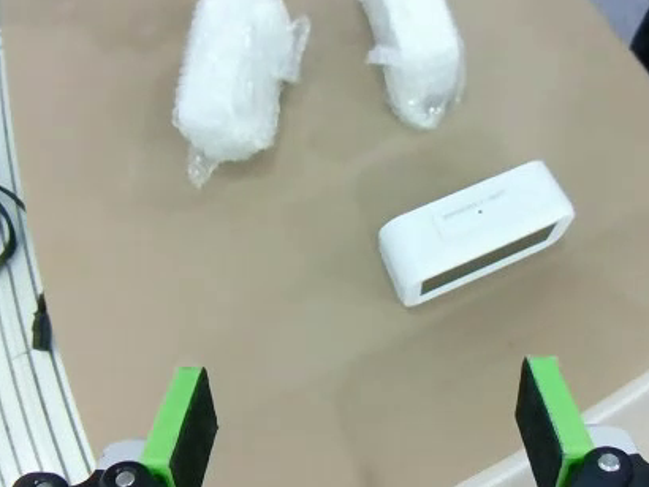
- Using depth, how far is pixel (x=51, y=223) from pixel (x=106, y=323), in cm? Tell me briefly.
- About 11.5cm apart.
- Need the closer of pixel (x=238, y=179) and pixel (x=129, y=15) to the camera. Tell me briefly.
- Looks like pixel (x=238, y=179).
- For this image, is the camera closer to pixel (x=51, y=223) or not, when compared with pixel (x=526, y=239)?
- No
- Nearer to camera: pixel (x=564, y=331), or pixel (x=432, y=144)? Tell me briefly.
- The closer one is pixel (x=564, y=331).
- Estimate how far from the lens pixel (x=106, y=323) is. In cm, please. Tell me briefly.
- Somewhere near 46.0cm.
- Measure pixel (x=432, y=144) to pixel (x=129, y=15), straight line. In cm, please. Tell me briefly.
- It's about 35.6cm.
